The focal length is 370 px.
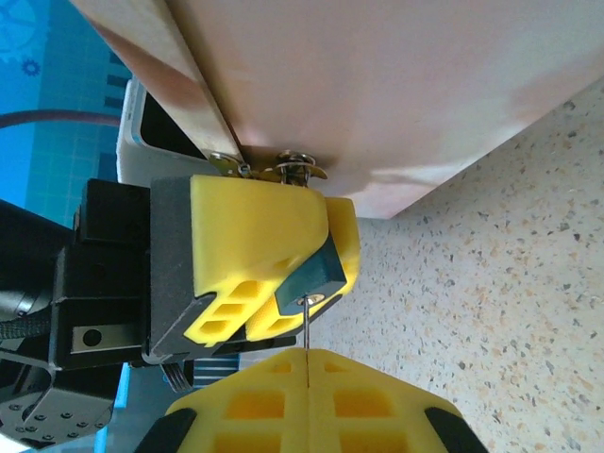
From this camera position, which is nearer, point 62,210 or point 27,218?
point 27,218

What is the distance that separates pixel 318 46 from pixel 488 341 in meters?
0.137

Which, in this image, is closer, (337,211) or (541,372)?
(337,211)

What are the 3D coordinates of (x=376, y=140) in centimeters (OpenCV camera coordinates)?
(1.9, -2.4, 9.7)

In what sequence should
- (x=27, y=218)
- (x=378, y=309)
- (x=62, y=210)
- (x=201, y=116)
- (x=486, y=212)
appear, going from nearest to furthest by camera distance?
1. (x=201, y=116)
2. (x=486, y=212)
3. (x=27, y=218)
4. (x=378, y=309)
5. (x=62, y=210)

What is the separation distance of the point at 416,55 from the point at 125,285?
124mm

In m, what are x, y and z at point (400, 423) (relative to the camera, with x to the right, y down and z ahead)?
(0.016, 0.031, 0.059)

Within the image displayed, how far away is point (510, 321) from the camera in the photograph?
0.460ft

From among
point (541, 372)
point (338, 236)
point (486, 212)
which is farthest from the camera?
point (486, 212)

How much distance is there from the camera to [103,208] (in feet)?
0.445

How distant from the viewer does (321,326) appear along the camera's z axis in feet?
1.060

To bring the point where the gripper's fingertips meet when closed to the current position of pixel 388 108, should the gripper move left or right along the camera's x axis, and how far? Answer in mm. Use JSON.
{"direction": "right", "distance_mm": 17}

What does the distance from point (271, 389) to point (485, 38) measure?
0.071m

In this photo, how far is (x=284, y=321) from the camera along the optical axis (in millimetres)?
132

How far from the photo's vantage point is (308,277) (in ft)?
0.331

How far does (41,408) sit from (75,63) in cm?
69.7

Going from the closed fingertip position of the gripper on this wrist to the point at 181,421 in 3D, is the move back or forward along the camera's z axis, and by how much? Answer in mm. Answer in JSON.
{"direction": "back", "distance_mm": 33}

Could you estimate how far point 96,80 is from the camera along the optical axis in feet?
2.297

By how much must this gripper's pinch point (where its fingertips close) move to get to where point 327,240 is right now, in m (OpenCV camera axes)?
(0.005, -0.032, 0.008)

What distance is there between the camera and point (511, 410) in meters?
0.136

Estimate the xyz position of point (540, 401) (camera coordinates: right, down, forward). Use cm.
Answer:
(8.1, 5.9, 12.5)

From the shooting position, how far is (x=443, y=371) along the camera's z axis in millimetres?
172

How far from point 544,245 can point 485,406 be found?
6.8 centimetres

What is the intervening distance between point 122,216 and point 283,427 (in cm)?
11.0

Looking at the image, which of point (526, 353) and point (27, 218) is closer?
point (526, 353)

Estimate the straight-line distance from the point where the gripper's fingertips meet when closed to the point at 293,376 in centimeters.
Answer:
1.8

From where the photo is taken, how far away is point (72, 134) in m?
0.688
